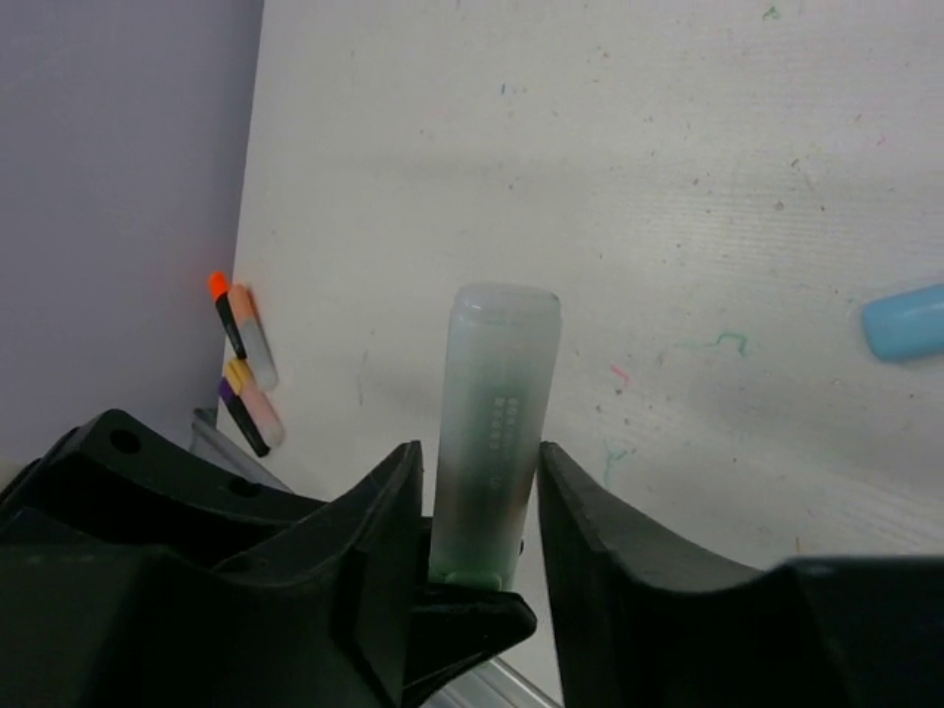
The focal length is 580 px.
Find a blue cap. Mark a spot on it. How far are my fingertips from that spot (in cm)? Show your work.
Where the fingertips would meet: pixel (478, 433), depth: about 14.9 cm
Blue cap: pixel (903, 323), depth: about 20.7 cm
Ahead = object depth - fingertip depth = 20.7 - 14.9 = 5.8 cm
Right of the fingertips: about 15.3 cm
Down from the fingertips: about -3.2 cm
Total distance = sqrt(ahead^2 + right^2 + down^2) = sqrt(5.8^2 + 15.3^2 + (-3.2)^2) = 16.7 cm
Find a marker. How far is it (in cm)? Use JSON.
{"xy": [247, 320], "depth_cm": 58.9}
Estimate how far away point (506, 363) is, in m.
0.128
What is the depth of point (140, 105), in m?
0.566
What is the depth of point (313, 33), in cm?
52.2
